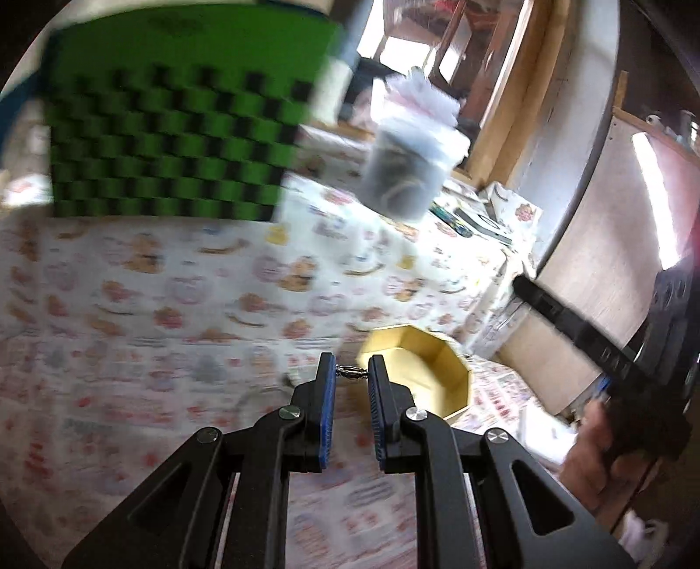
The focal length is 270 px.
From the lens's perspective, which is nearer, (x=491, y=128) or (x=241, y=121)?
(x=241, y=121)

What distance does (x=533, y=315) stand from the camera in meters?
0.378

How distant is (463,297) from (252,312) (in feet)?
0.868

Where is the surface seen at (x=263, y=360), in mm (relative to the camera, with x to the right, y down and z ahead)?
(-82, 66, 246)

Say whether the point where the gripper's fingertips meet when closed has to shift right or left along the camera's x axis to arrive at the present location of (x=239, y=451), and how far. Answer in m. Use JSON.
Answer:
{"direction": "left", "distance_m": 0.033}

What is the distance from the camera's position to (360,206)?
23.1 centimetres

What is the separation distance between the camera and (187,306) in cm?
20.8

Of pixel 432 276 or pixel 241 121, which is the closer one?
pixel 241 121

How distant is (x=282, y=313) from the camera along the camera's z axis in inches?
9.94

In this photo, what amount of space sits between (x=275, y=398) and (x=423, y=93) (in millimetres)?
466

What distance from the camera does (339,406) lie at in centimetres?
23.5

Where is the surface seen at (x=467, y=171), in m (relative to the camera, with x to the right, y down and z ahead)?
(0.217, -0.219, 0.420)

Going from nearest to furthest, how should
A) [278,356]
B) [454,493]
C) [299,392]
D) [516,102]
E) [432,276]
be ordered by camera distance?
1. [454,493]
2. [299,392]
3. [278,356]
4. [432,276]
5. [516,102]

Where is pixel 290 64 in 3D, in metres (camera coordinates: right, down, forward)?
(-0.030, -0.117, 0.099)

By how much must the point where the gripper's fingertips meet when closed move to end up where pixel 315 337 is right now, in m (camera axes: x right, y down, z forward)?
(-0.036, 0.015, 0.162)

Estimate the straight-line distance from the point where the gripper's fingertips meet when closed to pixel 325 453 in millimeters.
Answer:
63

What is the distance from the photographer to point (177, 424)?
0.530ft

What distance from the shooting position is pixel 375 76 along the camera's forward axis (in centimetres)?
33.9

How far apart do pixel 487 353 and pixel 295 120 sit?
19.29 inches

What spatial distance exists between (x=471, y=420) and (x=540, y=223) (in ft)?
1.129

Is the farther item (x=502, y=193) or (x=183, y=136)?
(x=502, y=193)

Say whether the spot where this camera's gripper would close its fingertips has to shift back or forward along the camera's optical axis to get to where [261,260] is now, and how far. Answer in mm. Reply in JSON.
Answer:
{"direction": "forward", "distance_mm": 75}

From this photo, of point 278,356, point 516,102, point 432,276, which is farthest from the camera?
point 516,102

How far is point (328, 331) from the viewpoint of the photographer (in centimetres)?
29.6

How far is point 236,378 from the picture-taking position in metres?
0.219

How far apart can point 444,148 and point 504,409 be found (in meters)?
0.338
